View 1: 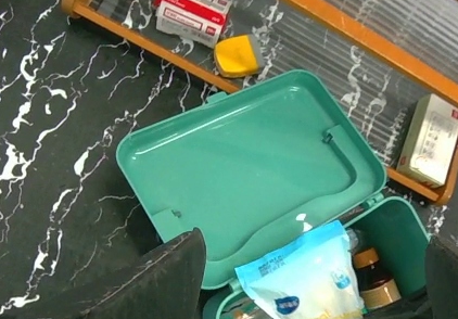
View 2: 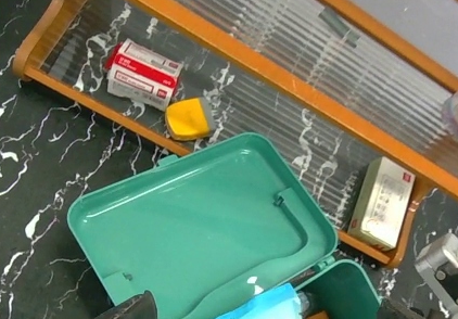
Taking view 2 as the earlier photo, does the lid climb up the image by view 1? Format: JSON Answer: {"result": "yes"}
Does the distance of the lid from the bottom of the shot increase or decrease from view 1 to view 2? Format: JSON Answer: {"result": "decrease"}
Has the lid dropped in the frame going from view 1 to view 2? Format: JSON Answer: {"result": "yes"}
